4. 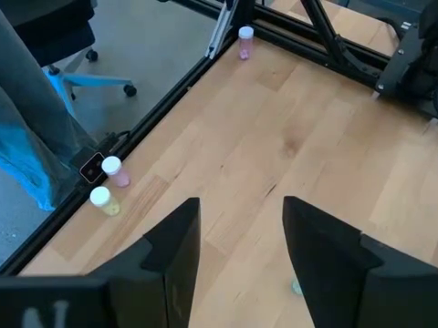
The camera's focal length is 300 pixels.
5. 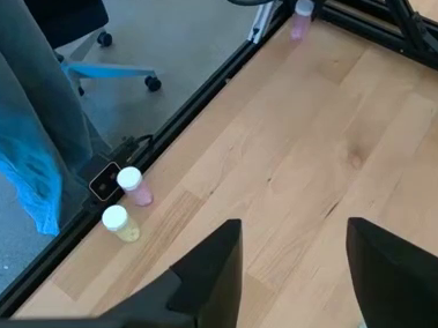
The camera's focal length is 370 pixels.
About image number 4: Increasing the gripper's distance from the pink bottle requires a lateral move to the right.
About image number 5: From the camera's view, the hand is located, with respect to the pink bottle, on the right.
